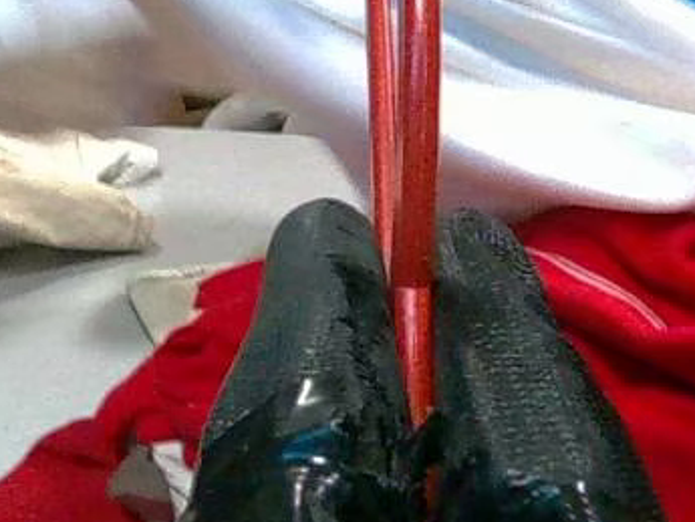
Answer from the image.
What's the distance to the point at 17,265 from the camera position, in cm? 56.0 cm
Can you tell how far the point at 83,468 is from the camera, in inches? 13.0 in
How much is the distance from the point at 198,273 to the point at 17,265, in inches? 5.4 in
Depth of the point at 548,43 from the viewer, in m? 0.288 m
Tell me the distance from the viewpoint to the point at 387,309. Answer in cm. 7.3 cm
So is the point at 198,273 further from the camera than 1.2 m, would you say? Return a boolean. false
